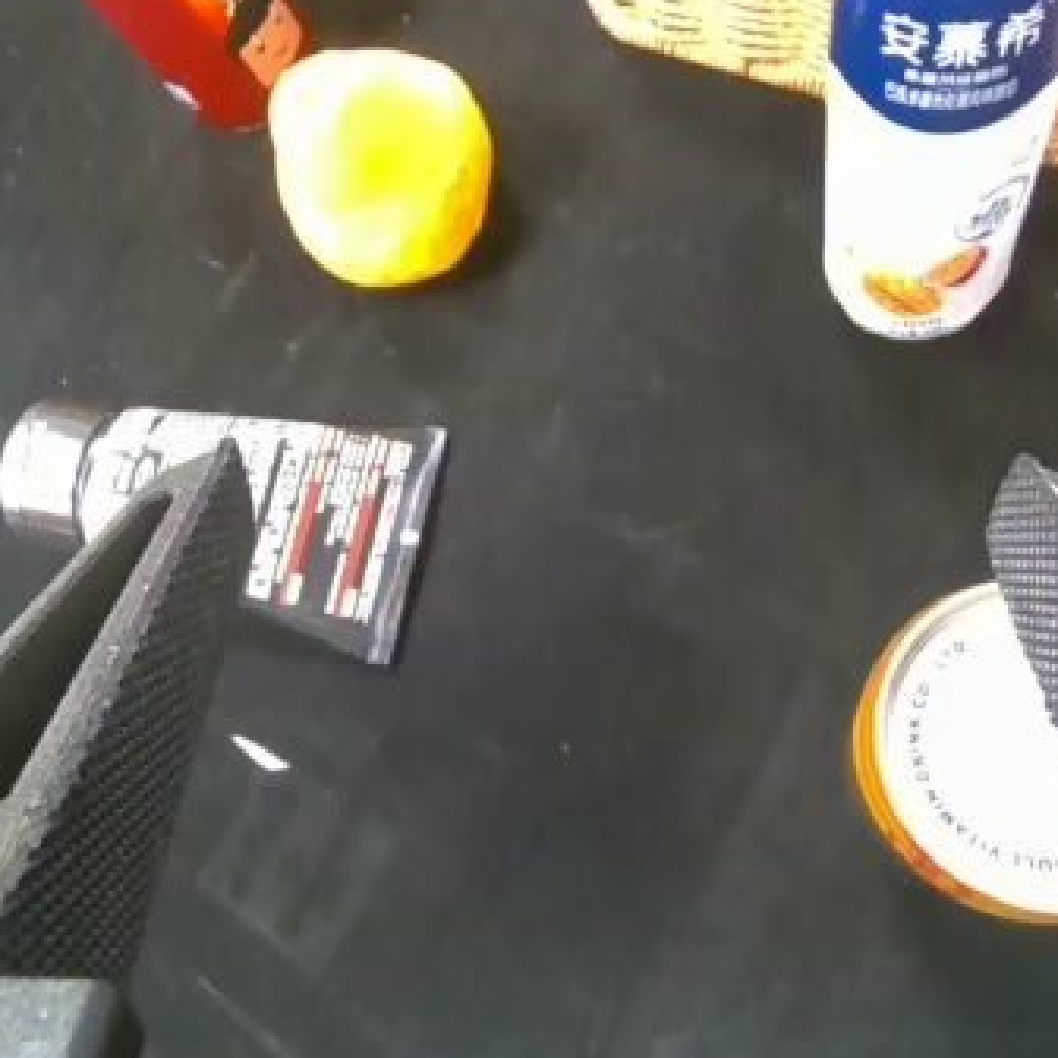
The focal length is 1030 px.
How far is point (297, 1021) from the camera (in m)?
0.292
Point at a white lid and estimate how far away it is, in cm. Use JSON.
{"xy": [968, 747], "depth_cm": 17.9}
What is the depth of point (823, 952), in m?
0.257
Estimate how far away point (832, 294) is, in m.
0.303
